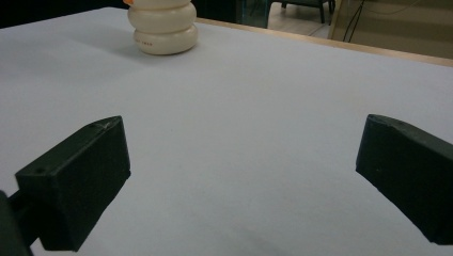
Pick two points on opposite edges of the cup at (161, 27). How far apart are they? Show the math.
Physical span ≈ 9.0 cm
Opposite edges: (135, 27), (196, 27)
Span in the image = 196 − 135 = 61 px
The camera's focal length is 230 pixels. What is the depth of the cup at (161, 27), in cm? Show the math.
Depth = focal length × physical span / span in the image = 230 × 9.0 / 61 = 33.9 cm
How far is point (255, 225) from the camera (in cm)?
14.3
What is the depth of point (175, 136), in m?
0.210
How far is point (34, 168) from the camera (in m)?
0.056
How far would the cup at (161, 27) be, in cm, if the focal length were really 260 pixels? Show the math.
Depth = focal length × physical span / span in the image = 260 × 9.0 / 61 = 38.4 cm
